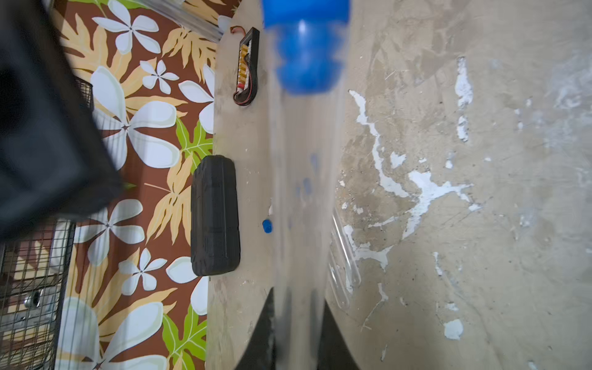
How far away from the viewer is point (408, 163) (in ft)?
0.667

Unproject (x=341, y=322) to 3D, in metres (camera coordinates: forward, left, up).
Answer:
(0.245, -0.055, -0.155)

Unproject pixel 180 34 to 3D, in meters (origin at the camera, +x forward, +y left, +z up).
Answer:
(0.669, 0.370, 0.449)

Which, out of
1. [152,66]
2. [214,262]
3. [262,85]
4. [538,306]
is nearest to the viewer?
[538,306]

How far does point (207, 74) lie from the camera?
0.705 metres

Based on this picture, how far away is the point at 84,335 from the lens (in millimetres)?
431

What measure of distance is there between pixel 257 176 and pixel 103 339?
473 mm

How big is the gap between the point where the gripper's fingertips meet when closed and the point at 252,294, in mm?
347

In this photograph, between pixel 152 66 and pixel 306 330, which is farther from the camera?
pixel 152 66

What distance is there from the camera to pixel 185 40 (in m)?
0.675

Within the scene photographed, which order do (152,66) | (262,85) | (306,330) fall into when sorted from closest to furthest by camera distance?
(306,330)
(262,85)
(152,66)

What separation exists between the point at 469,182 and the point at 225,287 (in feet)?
1.648

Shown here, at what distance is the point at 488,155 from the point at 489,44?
83 mm

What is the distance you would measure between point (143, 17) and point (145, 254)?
2.067 ft

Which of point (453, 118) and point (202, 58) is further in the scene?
point (202, 58)

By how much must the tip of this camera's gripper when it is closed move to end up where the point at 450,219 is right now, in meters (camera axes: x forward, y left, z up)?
(0.079, -0.131, 0.021)

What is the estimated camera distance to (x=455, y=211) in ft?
0.565

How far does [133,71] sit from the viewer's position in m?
0.565

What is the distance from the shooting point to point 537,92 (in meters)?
0.143

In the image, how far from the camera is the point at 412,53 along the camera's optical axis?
20.9cm

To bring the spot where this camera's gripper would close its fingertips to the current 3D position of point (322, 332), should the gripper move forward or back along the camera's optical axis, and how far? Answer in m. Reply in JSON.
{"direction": "back", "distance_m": 0.029}

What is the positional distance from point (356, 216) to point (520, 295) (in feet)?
0.442

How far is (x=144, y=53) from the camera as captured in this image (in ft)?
1.937

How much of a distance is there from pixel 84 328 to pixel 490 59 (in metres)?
0.753

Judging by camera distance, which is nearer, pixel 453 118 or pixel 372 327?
pixel 453 118

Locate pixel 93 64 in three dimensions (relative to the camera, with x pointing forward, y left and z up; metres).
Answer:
(0.510, 0.497, 0.272)

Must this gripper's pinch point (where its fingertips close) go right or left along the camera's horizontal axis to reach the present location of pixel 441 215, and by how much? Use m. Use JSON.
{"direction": "right", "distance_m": 0.126}
